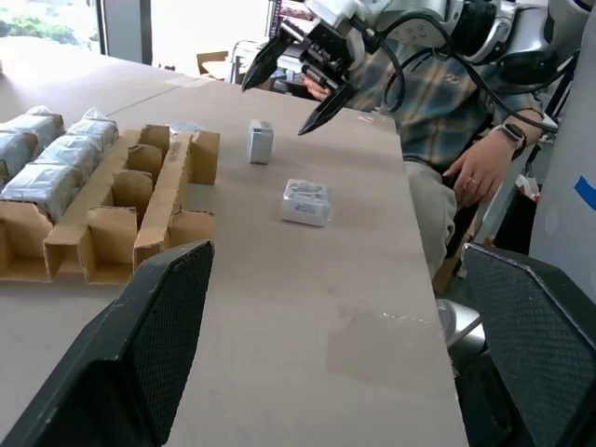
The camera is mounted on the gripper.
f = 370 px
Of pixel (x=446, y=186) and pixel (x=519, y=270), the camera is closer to pixel (x=519, y=270).
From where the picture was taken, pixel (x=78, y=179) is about 23.9 centimetres away.
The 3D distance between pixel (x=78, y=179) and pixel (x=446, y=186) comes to 81.1 centimetres.
